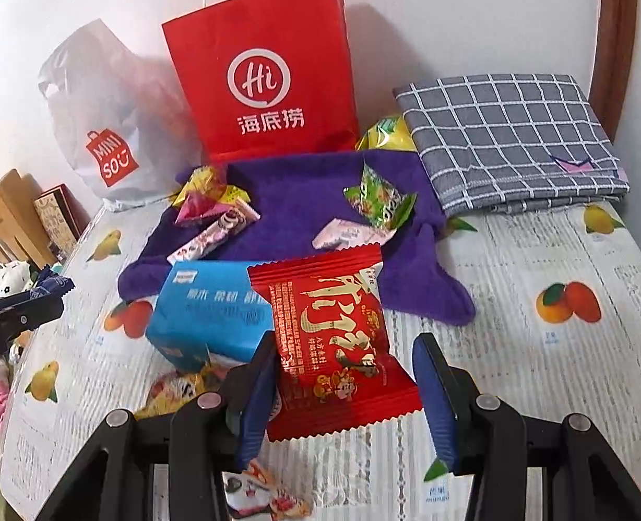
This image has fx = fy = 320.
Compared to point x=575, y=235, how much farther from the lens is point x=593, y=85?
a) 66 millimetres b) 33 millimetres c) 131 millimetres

a)

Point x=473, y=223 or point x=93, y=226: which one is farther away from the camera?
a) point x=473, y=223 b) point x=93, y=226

b)

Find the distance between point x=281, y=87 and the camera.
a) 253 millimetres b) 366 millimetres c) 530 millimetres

b)

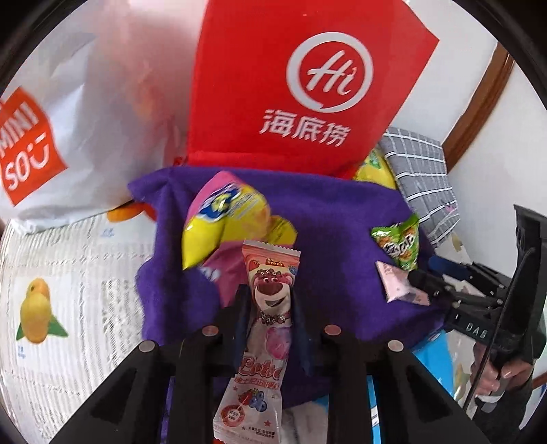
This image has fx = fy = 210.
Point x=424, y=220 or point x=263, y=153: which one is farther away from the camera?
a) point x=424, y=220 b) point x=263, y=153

a)

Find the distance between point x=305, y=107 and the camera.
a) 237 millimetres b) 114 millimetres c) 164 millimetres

c)

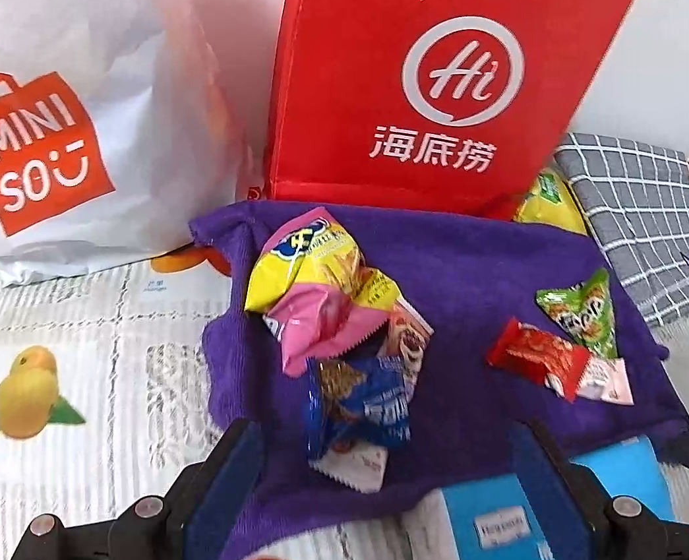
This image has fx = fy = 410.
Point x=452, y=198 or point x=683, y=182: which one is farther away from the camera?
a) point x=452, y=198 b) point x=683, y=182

b)

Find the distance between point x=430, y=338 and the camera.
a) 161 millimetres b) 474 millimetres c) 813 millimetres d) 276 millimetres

d)

